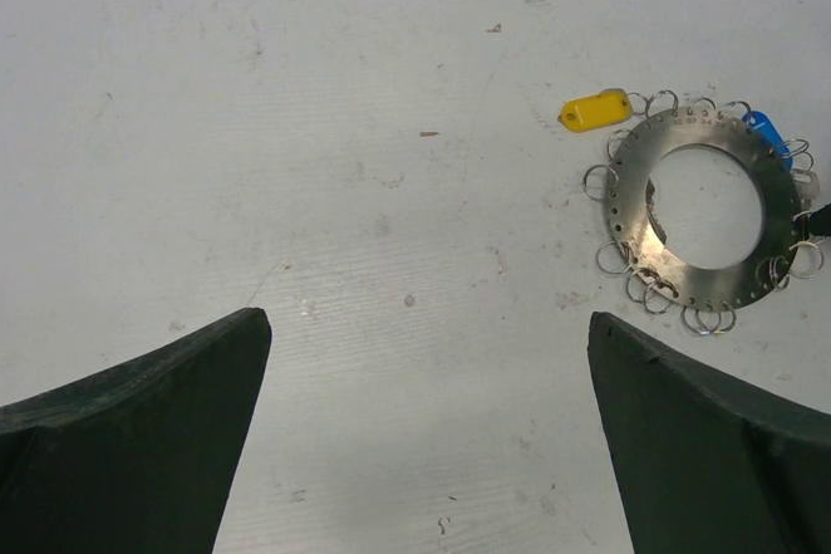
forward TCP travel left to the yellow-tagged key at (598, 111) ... 23.0 centimetres
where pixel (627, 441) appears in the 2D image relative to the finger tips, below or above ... below
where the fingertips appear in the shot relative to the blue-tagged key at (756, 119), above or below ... below
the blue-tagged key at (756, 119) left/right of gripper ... right
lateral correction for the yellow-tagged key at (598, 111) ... 10.6 centimetres right
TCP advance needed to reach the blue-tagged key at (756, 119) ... 23.8 centimetres
